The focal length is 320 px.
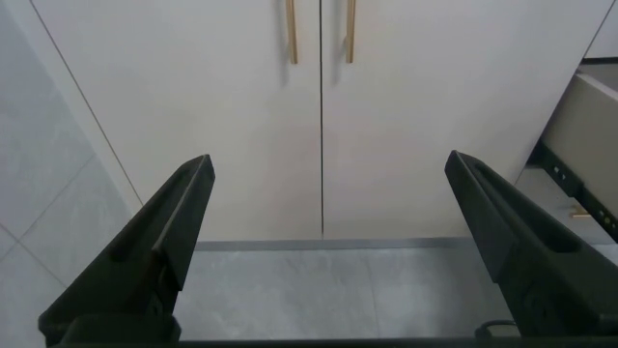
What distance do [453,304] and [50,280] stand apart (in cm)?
83.3

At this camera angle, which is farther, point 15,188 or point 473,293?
point 473,293

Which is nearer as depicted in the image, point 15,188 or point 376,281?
point 15,188

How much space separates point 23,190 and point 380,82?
0.56 meters

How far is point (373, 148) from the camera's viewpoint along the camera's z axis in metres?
0.60

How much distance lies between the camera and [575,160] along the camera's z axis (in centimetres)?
52.6

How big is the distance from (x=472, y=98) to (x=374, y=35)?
0.683 ft

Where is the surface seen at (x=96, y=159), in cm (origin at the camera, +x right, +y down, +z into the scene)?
(-40.5, -3.7, 60.0)

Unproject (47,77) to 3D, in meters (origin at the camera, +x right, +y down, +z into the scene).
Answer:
(-0.411, -0.159, 0.494)

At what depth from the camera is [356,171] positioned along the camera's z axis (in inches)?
25.35

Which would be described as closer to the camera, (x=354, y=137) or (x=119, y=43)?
(x=119, y=43)

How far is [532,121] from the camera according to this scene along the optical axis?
562 millimetres

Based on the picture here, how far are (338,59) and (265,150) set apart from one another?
0.712ft

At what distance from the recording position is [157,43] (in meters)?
0.47

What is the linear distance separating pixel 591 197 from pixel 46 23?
34.09 inches

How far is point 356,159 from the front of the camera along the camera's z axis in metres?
0.62

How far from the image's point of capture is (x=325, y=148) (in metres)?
0.60

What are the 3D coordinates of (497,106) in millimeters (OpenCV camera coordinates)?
(330, -124, 542)

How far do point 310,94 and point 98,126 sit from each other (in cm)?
38.1

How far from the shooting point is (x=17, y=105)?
44.9cm

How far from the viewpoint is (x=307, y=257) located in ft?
2.94
